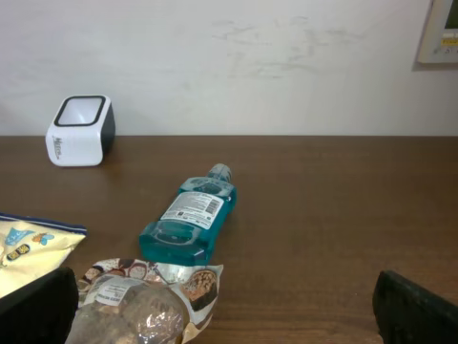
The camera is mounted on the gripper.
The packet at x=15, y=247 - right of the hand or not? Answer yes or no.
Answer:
no
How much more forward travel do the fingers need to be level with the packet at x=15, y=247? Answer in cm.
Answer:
about 16.7 centimeters
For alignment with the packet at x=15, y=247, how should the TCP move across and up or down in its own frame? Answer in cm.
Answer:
20.4 centimeters to the left, 12.1 centimeters down
